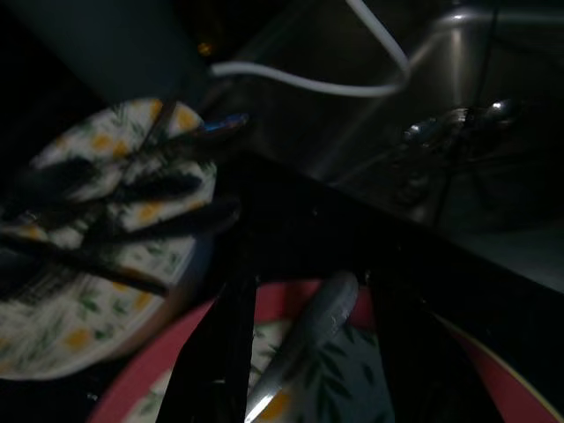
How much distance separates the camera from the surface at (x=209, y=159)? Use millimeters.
About 199 millimeters from the camera.
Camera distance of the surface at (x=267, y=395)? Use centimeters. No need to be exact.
Close to 15 centimeters.
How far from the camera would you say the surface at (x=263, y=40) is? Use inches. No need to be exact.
Close to 17 inches.
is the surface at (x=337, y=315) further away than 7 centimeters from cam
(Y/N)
Y
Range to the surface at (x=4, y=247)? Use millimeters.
Estimated at 222 millimeters.
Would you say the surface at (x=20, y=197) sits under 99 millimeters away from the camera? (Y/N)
N
